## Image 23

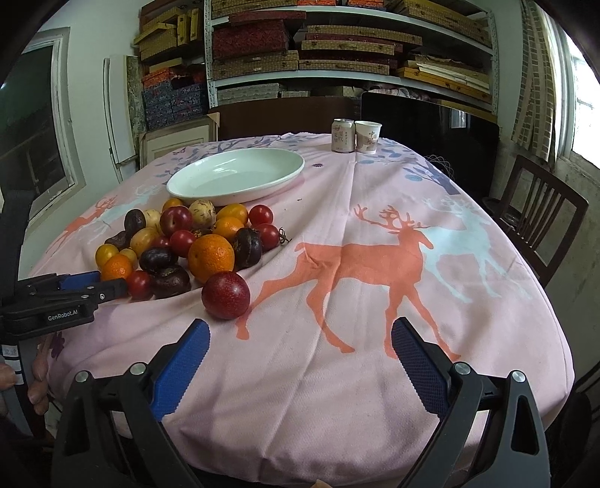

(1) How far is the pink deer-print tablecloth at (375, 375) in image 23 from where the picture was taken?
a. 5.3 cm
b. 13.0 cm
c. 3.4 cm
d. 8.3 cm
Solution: b
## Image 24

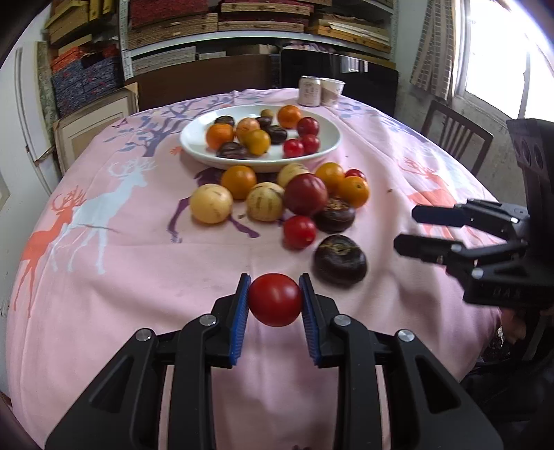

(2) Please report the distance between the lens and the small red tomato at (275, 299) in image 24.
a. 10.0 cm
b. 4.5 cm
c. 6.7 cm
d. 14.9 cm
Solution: a
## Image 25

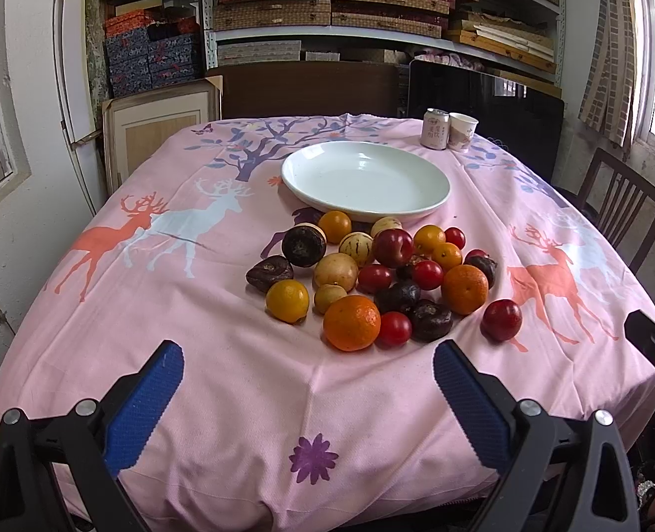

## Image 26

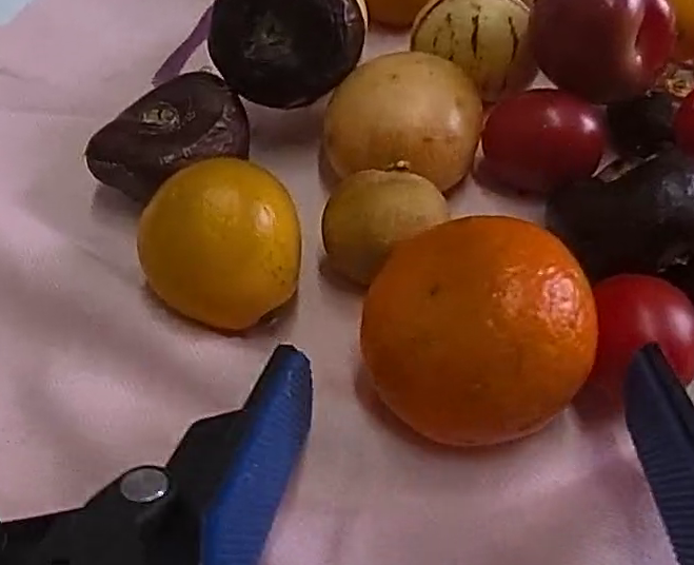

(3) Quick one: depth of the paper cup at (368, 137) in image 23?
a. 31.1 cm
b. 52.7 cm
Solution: b
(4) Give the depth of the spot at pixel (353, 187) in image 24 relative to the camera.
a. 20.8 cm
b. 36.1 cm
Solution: a
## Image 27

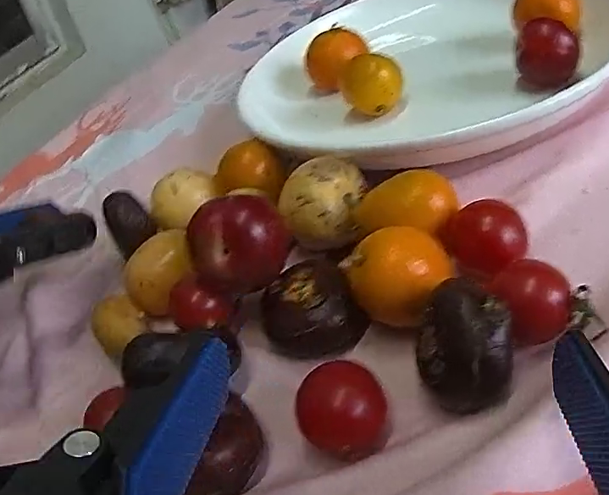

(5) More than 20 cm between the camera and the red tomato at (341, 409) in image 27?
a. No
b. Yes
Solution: a
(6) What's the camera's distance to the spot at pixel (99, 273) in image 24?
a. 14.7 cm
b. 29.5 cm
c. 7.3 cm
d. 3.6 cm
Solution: a
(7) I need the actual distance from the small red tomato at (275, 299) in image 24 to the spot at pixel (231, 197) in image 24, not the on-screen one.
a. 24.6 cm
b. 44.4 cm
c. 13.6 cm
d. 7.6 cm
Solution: c
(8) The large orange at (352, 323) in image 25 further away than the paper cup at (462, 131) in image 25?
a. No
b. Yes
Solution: a
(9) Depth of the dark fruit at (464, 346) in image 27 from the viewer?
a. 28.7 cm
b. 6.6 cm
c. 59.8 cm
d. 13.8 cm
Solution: d
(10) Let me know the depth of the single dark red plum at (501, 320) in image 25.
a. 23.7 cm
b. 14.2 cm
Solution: a
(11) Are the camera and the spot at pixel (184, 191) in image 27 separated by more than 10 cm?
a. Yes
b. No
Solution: a
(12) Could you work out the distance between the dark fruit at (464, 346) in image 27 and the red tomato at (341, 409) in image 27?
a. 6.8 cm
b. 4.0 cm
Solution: b
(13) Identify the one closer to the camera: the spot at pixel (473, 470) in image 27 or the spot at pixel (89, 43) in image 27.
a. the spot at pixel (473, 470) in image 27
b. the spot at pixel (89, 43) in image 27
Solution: a
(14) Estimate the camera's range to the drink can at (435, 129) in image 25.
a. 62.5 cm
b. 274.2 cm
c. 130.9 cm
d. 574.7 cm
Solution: a
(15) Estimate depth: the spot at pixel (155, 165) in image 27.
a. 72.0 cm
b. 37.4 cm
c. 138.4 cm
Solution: b
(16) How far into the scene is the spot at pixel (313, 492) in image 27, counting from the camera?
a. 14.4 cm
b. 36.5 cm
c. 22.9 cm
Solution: a
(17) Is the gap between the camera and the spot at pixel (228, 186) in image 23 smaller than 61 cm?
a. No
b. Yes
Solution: b
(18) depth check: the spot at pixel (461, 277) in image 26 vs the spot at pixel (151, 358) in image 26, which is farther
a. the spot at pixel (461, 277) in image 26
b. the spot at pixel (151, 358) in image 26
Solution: b
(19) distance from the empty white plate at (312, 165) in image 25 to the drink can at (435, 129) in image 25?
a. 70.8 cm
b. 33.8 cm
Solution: b
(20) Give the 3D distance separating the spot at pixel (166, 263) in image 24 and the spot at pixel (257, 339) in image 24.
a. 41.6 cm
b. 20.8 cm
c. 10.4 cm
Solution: c
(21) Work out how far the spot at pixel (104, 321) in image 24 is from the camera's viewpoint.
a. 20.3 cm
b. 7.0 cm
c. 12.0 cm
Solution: c
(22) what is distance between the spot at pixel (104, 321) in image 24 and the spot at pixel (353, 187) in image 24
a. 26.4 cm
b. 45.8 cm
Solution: a
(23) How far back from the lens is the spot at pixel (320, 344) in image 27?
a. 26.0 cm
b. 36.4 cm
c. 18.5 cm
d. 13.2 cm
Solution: c
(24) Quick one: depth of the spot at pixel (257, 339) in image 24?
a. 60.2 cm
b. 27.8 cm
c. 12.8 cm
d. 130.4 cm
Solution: c
